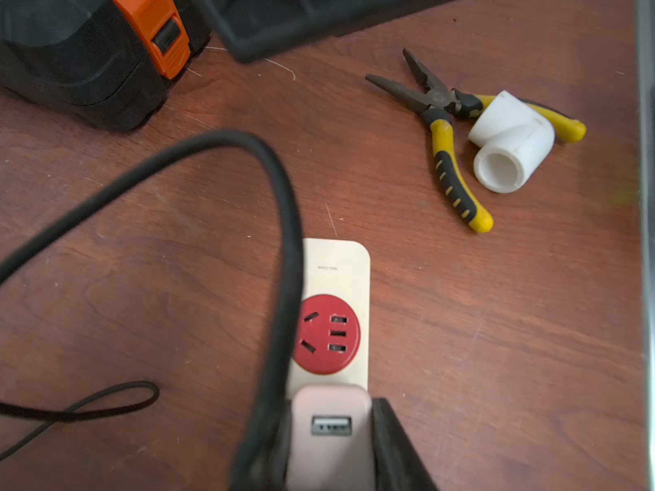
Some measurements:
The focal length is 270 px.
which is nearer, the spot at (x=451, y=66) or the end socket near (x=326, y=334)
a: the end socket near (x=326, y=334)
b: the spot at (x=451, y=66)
a
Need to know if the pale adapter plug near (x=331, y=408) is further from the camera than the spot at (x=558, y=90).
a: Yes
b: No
b
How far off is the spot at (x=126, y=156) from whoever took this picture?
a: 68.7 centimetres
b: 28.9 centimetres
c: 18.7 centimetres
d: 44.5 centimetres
c
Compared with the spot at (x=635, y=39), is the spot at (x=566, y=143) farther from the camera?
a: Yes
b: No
b
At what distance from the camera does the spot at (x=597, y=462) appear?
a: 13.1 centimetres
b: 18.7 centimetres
a
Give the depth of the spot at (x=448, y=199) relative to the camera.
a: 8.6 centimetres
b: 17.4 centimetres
b
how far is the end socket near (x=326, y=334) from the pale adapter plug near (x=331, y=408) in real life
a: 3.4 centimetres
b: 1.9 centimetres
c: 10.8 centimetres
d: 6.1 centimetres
d
